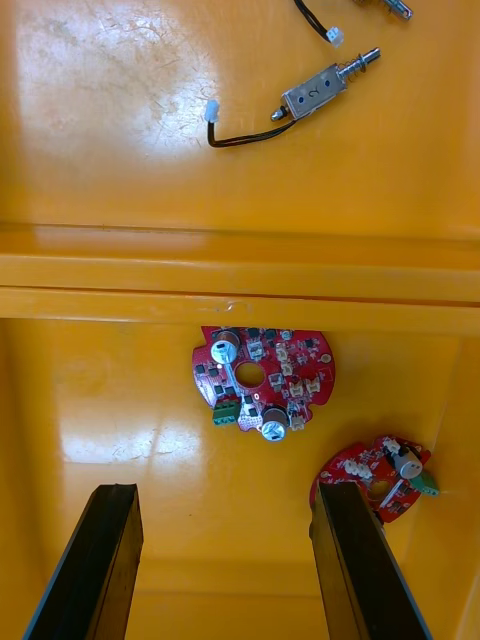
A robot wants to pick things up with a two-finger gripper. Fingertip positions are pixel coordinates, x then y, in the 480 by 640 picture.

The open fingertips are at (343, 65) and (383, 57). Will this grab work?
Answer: No

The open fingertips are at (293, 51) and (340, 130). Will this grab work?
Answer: Yes

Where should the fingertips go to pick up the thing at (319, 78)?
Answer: [[303, 57], [337, 122]]

